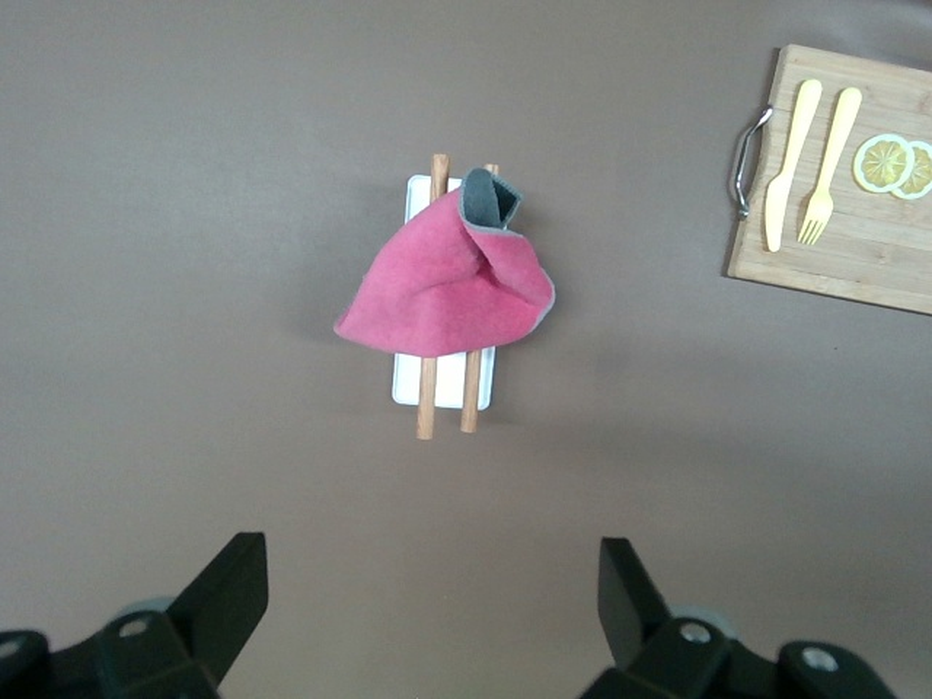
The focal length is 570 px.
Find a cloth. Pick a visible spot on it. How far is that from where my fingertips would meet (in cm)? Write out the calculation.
Where the fingertips would meet: at (435, 569), depth ≈ 16.4 cm
Cloth: at (457, 283), depth ≈ 48.7 cm
Ahead = object depth - fingertip depth = 48.7 - 16.4 = 32.3 cm
Right of the fingertips ≈ -0.1 cm
Down from the fingertips ≈ -12.5 cm
Straight-line distance = √(ahead² + right² + down²) = √(32.3² + (-0.1)² + (-12.5)²) = 34.6 cm
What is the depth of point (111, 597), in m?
0.642
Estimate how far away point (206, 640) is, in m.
0.119
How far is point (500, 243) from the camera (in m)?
0.444
